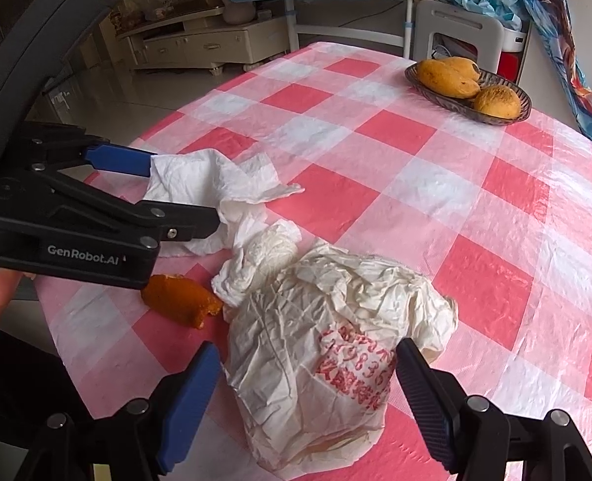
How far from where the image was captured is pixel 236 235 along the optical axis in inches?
6.26

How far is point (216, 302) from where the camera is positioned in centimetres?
13.7

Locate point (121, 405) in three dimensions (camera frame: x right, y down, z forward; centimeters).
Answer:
(-9.1, 8.1, 11.9)

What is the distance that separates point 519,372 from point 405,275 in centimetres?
8.2

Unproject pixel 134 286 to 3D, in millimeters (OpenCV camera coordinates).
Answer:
(-61, 16, 102)

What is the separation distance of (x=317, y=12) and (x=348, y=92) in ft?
4.60

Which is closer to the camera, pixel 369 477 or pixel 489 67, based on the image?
pixel 369 477

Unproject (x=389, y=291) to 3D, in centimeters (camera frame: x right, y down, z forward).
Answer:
(3.6, 2.0, 11.3)

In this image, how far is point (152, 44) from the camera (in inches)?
66.18

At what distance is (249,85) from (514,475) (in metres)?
0.41

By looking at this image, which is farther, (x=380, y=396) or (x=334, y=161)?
(x=334, y=161)

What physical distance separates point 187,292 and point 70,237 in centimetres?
6.8

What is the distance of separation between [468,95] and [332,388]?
31.2cm

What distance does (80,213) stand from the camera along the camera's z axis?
88 mm

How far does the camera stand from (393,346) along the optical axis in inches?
4.05

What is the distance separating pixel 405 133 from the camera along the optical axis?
0.24 meters

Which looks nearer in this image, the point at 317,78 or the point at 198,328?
the point at 198,328

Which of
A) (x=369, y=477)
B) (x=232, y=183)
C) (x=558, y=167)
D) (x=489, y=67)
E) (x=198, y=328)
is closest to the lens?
(x=369, y=477)

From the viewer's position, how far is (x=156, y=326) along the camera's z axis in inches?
5.79

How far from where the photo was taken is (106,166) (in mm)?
173

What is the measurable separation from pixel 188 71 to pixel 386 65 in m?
1.90

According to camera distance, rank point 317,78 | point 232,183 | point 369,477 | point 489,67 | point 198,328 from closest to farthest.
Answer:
point 369,477 < point 198,328 < point 232,183 < point 317,78 < point 489,67

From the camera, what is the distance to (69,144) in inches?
5.26
